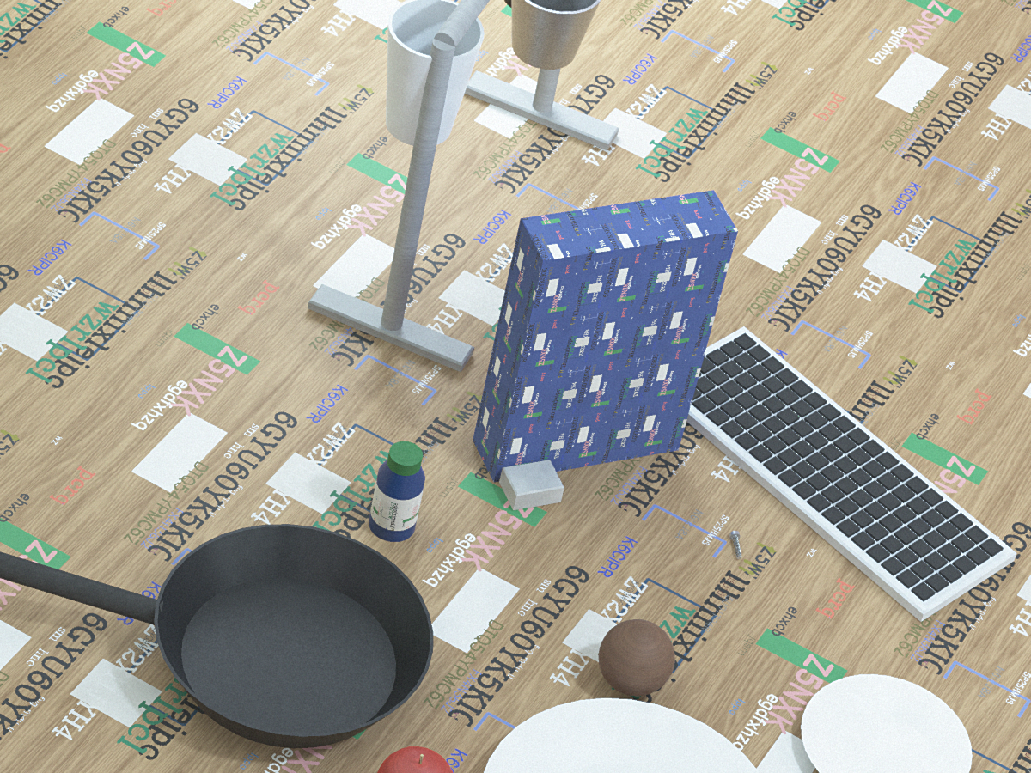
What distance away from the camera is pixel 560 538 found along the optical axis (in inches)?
132.12

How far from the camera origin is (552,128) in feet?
12.317

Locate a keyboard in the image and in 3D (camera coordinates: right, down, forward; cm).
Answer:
(840, 477), at (30.2, 8.5, 344.7)

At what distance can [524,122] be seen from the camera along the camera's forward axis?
3758mm

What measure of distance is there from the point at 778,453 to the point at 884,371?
18.2 centimetres

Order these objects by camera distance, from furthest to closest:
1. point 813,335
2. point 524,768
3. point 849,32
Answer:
point 849,32 > point 813,335 > point 524,768

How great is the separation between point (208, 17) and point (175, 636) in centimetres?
85.4

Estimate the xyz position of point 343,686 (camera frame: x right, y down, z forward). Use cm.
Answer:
(-14.8, 25.8, 318.6)

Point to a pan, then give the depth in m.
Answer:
(276, 630), 3.218 m

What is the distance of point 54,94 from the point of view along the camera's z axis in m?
3.675

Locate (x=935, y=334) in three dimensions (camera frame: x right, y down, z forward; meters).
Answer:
(0.410, -0.051, 3.629)

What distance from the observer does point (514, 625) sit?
327.2cm

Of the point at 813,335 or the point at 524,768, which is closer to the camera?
the point at 524,768

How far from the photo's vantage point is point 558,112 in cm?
375.9

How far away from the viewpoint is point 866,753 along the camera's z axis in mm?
3226

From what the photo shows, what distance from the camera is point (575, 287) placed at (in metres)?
3.238

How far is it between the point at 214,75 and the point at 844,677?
93.6 cm

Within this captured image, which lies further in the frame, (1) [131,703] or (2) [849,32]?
(2) [849,32]

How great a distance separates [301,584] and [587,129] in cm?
70.1
